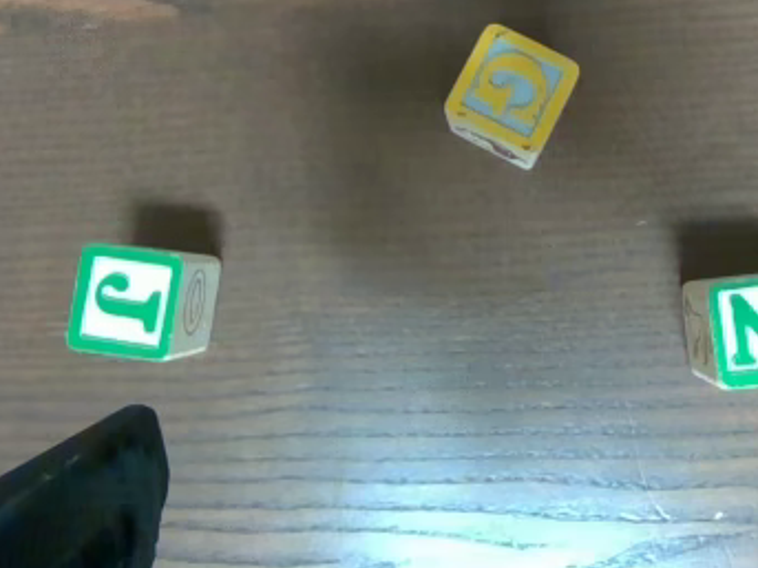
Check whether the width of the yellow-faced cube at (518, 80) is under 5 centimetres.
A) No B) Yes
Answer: B)
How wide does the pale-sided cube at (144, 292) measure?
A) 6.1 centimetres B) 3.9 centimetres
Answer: B)
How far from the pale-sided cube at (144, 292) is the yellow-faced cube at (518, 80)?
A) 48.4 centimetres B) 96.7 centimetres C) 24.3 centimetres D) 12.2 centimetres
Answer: D)
